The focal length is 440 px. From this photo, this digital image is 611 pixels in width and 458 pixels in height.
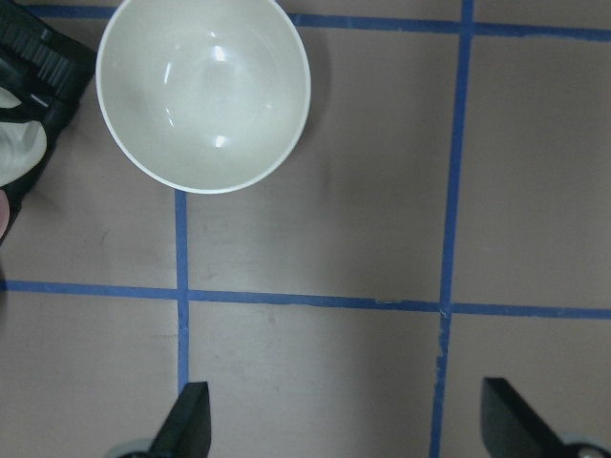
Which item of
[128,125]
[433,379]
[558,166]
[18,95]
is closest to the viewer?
[128,125]

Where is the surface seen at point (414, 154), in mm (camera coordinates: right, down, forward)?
(93, -67, 385)

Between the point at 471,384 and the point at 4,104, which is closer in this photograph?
the point at 4,104

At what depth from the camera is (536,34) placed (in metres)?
0.369

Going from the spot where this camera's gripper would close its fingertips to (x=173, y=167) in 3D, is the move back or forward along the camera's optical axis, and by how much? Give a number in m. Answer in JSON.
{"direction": "forward", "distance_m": 0.180}

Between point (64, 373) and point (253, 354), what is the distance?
182 mm

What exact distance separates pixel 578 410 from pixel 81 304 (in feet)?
1.566

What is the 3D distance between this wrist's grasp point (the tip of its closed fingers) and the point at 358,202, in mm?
249

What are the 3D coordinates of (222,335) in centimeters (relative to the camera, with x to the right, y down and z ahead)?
(-7.9, 9.8, 41.3)

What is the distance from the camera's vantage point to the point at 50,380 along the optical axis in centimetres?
42.2

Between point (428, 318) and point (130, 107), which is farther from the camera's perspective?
point (428, 318)

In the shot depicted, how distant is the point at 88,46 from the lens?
37.9cm

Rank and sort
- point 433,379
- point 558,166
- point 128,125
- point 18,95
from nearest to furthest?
1. point 128,125
2. point 18,95
3. point 558,166
4. point 433,379

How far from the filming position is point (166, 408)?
42.5 centimetres

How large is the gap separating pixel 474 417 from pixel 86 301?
0.380 metres

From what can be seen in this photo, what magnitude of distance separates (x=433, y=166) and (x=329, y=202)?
96mm

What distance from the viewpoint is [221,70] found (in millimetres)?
378

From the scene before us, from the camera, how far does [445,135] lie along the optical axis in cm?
38.2

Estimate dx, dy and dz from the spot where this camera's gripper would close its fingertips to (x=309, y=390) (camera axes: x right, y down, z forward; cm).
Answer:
(-1.1, 9.4, 25.9)

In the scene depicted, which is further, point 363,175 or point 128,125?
point 363,175

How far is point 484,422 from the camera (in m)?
0.142

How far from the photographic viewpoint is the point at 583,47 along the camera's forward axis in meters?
0.370

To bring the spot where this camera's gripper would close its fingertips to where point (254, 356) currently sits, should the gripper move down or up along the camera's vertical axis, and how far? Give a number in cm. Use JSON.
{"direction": "down", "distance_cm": 6.0}

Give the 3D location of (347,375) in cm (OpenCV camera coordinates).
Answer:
(3.7, 13.6, 41.7)

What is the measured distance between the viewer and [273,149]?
345mm

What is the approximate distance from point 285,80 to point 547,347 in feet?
1.100

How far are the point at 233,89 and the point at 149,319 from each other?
8.75 inches
